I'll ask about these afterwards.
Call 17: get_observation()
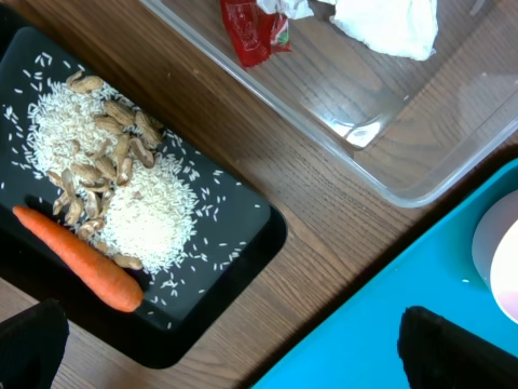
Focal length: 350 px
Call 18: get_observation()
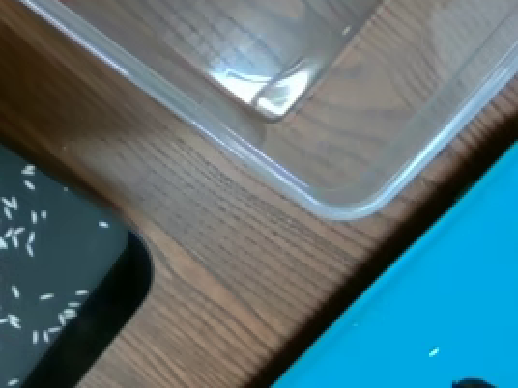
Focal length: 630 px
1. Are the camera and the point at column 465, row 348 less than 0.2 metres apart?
No.
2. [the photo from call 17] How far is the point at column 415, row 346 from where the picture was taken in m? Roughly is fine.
It's roughly 0.09 metres from the lens.
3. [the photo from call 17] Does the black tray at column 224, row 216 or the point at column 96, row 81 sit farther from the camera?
I think the black tray at column 224, row 216.
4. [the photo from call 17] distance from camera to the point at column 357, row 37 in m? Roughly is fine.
I'd estimate 0.25 metres.
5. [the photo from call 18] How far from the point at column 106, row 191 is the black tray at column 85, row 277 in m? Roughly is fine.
My estimate is 0.04 metres.
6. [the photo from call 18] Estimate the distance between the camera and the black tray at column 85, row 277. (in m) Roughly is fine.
Close to 0.30 metres.
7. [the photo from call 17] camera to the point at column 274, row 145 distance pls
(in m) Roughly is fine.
0.29 metres from the camera.
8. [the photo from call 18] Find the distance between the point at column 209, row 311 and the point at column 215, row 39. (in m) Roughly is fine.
The distance is about 0.14 metres.
